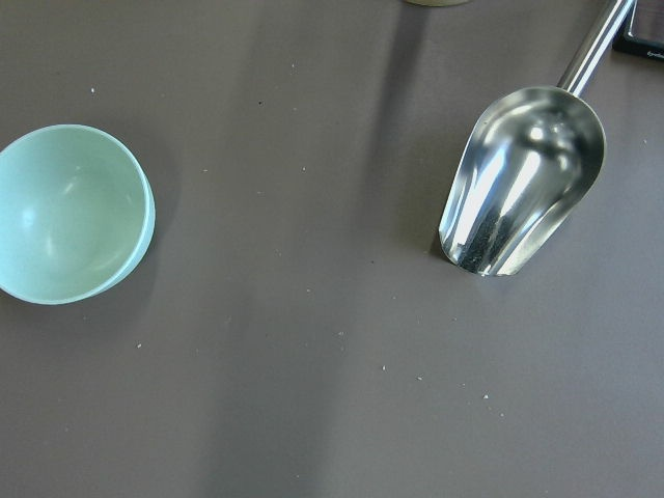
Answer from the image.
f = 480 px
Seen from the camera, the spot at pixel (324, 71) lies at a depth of 414 millimeters.
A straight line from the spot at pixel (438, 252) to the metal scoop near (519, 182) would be 83 millimeters long.
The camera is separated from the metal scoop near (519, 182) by 347 millimeters.
